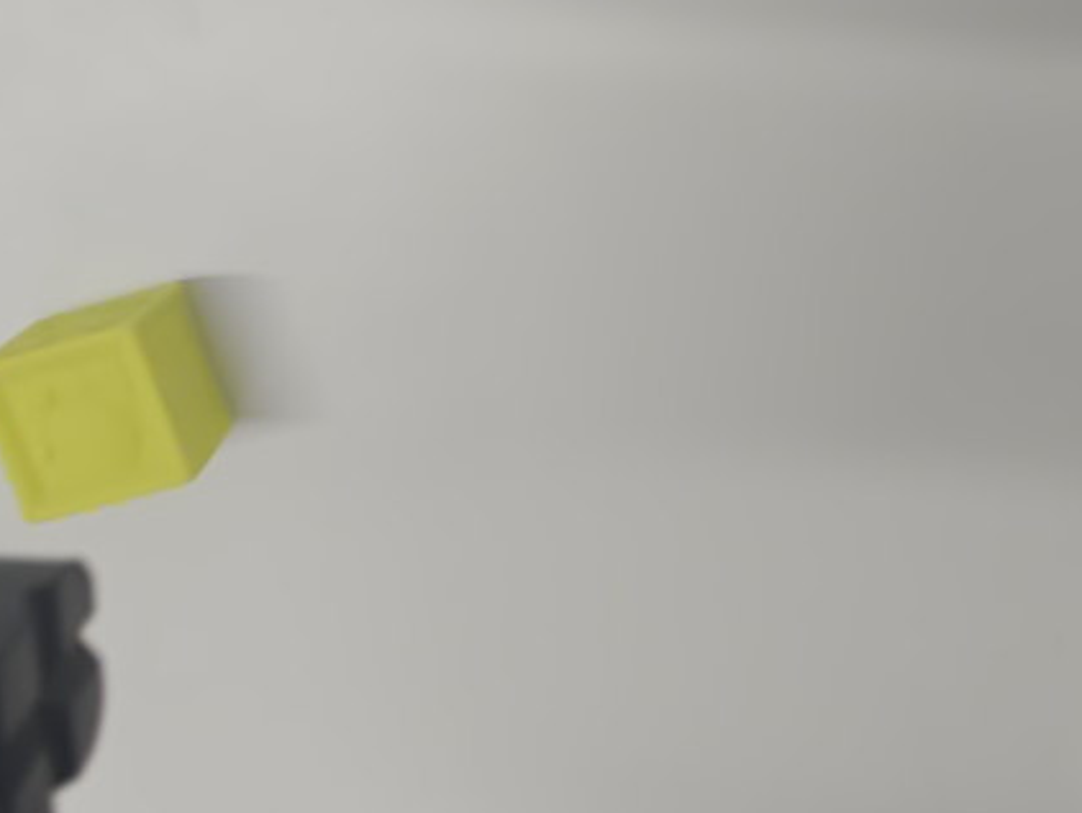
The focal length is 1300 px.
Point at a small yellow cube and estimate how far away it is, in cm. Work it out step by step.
Position in the image: (103, 401)
Opposite edges: (70, 315), (134, 496)
Size in pixels = √((134 − 70)² + (496 − 315)²) = 192 px
Actual size ≈ 6.3 cm
Depth = focal length × actual size ÷ size in pixels = 1300 × 6.3 ÷ 192 = 42.7 cm
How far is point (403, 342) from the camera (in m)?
0.454
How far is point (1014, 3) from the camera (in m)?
0.432
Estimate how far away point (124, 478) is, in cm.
41.0
